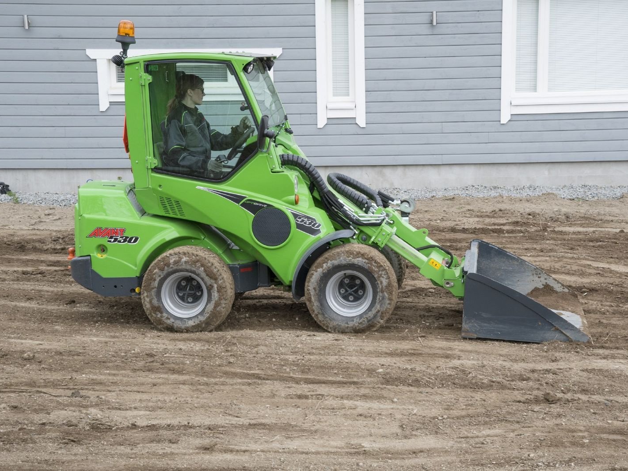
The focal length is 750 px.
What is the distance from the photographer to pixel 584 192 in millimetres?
12851

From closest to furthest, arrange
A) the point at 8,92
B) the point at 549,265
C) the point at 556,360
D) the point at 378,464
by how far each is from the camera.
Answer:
the point at 378,464, the point at 556,360, the point at 549,265, the point at 8,92

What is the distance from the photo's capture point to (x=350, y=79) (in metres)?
13.1

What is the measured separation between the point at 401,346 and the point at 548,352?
1.15m

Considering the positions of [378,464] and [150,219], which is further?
[150,219]

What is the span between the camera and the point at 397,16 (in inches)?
504

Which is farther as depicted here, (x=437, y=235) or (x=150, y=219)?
(x=437, y=235)

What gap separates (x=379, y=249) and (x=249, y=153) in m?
1.49

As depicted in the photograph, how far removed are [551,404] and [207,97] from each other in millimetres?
3580

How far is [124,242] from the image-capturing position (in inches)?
252

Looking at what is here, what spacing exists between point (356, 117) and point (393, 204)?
629cm

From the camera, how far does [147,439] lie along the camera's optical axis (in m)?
4.51

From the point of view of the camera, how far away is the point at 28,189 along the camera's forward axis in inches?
530

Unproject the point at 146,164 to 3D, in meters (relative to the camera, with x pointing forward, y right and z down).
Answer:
(6.32, -1.42, -0.60)

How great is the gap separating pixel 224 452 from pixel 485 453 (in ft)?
5.01

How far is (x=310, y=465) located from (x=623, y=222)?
813cm

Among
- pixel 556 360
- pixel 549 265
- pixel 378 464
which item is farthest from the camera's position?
pixel 549 265

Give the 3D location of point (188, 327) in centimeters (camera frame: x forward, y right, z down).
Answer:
(639, -107, 78)

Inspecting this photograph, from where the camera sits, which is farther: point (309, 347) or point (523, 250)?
point (523, 250)

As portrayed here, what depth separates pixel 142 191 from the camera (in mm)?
6398

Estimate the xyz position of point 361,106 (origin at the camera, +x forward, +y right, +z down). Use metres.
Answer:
(13.01, 0.83, -2.25)

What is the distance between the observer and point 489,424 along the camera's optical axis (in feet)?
15.5

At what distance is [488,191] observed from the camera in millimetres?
13031
